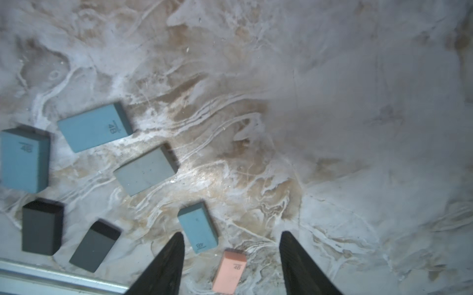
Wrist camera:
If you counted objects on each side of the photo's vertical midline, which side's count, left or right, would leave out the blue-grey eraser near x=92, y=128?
Right

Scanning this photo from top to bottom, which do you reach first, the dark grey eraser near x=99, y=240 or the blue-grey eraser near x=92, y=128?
The blue-grey eraser

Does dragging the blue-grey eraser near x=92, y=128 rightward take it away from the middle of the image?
No

